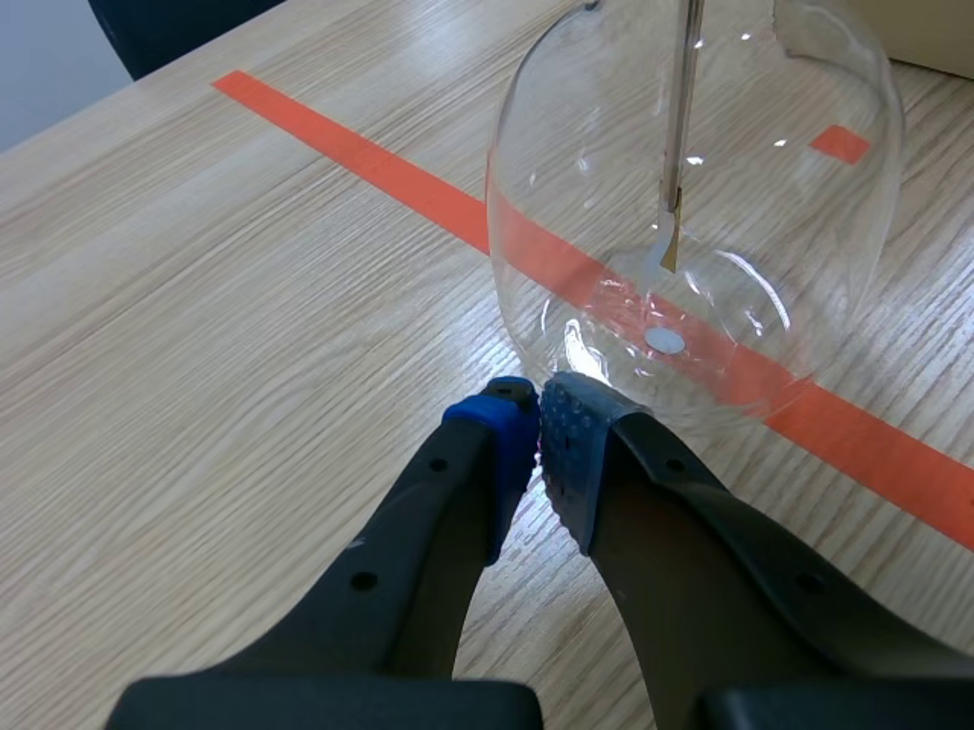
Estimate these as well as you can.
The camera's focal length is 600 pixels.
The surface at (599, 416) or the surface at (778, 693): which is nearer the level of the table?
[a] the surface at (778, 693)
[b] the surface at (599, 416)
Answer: b
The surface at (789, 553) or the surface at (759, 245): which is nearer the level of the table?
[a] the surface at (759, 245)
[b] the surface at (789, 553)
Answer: a
